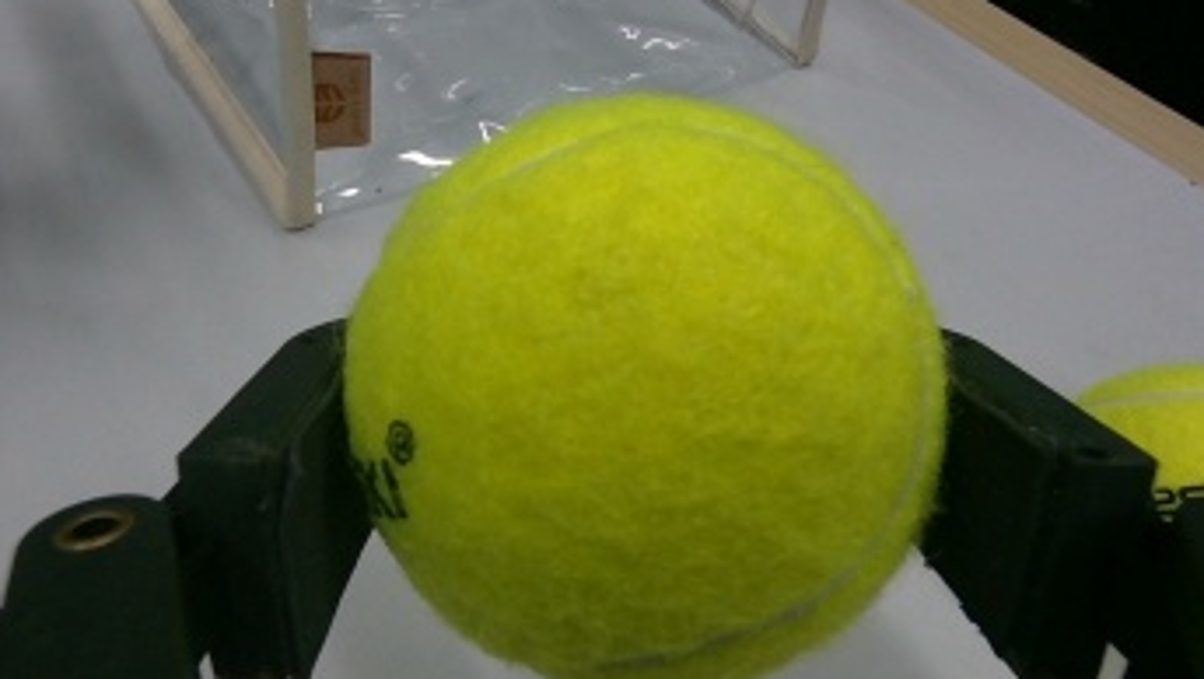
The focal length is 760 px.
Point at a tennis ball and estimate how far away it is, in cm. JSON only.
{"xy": [642, 369], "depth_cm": 6.3}
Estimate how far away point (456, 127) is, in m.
0.30
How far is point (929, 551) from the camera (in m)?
0.09
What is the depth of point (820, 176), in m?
0.07
